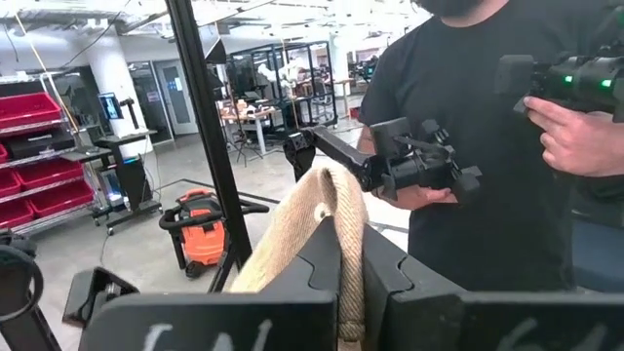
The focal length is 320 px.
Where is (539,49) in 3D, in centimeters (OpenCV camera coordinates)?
(42.1, -24.2, 58.4)

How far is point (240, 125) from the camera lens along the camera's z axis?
18.404 feet

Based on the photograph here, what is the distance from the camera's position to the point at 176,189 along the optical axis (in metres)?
4.367

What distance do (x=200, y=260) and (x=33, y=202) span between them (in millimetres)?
2411

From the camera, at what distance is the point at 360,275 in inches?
3.19

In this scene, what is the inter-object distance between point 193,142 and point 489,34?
5708mm

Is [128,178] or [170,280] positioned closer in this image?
[170,280]

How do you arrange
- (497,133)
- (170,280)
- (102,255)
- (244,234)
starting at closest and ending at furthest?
(497,133) < (244,234) < (170,280) < (102,255)

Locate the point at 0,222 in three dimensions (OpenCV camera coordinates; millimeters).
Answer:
(-3294, 464, 3282)

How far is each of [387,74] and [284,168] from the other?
13.691 feet

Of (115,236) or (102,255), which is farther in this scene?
(115,236)

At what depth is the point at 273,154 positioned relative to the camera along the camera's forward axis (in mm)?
5703

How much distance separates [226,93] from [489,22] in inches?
223.11

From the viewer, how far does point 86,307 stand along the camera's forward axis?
206 millimetres

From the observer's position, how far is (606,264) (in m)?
1.204

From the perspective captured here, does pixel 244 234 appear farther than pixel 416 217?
No

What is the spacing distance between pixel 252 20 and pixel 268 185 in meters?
3.317

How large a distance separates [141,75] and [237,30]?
1.869 meters

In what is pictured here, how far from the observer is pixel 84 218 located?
401.2cm

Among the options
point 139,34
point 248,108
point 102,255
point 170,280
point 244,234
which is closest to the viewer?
point 244,234

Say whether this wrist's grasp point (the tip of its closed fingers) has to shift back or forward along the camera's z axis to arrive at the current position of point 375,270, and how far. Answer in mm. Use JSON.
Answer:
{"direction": "back", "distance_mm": 41}

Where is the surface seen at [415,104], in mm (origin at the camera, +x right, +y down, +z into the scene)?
(233, -170, 727)

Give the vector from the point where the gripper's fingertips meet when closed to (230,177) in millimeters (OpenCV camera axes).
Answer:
(-188, -20, 559)

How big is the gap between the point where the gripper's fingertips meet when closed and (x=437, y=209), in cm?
76.4

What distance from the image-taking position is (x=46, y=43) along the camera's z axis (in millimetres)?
3789

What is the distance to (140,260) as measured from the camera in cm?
287.8

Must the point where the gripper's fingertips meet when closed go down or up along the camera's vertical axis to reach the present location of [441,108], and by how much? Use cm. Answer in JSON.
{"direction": "up", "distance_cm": 17.0}
